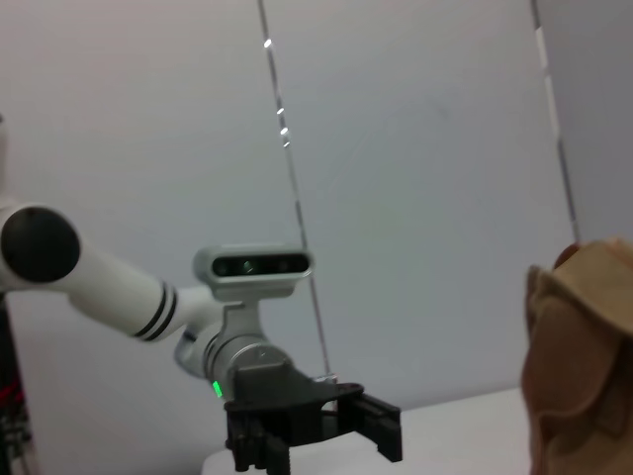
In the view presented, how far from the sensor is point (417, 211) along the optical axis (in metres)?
0.911

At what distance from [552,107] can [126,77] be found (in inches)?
25.07

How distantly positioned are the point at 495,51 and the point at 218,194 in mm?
467

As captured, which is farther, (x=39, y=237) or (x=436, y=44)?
(x=436, y=44)

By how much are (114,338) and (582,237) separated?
2.351 ft

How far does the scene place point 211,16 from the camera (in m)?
0.873

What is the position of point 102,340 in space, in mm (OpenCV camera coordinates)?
(-318, 147, 869)

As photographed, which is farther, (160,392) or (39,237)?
(160,392)

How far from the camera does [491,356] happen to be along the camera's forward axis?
93.0cm

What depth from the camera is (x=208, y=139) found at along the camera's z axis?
34.63 inches

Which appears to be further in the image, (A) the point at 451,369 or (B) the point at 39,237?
(A) the point at 451,369

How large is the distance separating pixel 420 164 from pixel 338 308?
25.1 cm

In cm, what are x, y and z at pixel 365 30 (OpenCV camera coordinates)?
(6.2, -30.9, 89.0)

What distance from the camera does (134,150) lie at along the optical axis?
0.871m

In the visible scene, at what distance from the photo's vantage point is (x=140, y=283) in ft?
1.821

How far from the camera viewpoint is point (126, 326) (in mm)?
551

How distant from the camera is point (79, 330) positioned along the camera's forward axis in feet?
2.840

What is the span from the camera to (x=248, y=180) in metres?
0.886

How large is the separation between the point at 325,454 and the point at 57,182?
0.533 m

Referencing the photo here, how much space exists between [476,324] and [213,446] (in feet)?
1.434

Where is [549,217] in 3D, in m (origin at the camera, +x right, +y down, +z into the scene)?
(0.348, -0.033, 0.929)
